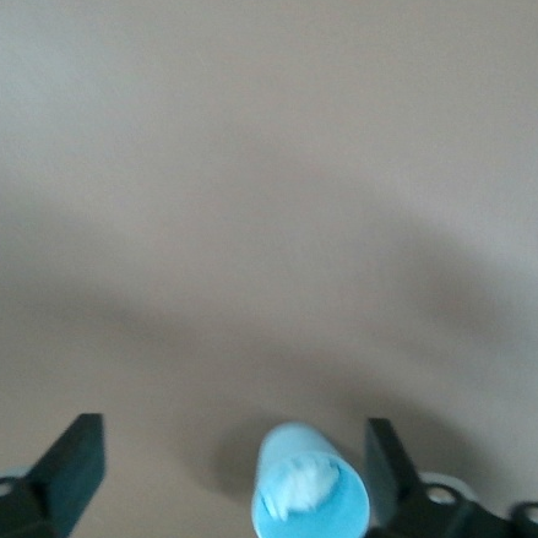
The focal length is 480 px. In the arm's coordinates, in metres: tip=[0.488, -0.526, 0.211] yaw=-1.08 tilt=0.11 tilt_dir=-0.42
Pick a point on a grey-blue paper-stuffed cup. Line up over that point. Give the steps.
Grey-blue paper-stuffed cup: at (311, 503)
Going straight down, the gripper lands at: (230, 338)
Offset right in the picture ≈ 0.059 m
Offset up in the picture ≈ -0.123 m
Picture right, in the arm's axes = (cos(yaw), sin(yaw)) = (cos(-1.08), sin(-1.08)) = (0.471, -0.882)
Picture up, in the arm's axes = (-sin(yaw), cos(yaw)) = (0.882, 0.471)
Move = offset right * picture right + offset up * picture up = 0.059 * (0.471, -0.882) + (-0.123) * (0.882, 0.471) = (-0.081, -0.110) m
Goal = tip + move = (0.488, -0.526) + (-0.081, -0.110) = (0.407, -0.636) m
Distance to move = sqrt((-0.081)^2 + (-0.110)^2) = 0.137 m
Lined up already (within 0.02 m)? 0.137 >= 0.02, so no
